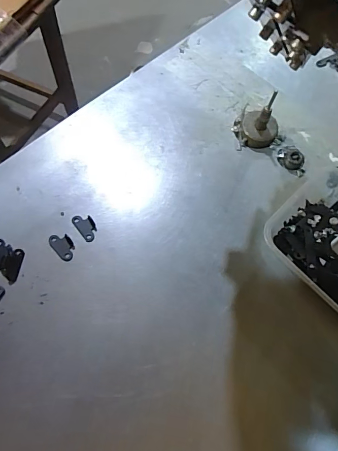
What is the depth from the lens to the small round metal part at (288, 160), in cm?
36.5
